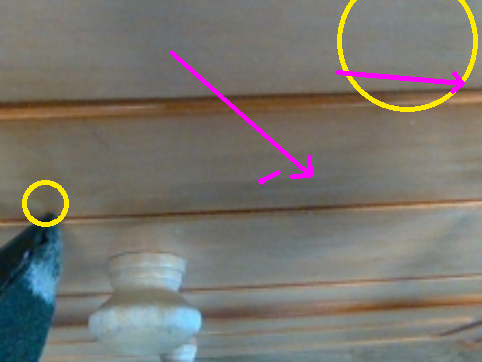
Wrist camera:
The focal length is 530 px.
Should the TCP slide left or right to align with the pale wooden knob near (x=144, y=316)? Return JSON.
{"result": "left"}

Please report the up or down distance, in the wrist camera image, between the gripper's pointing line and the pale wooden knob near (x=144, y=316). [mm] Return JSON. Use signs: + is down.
{"down_mm": 26}

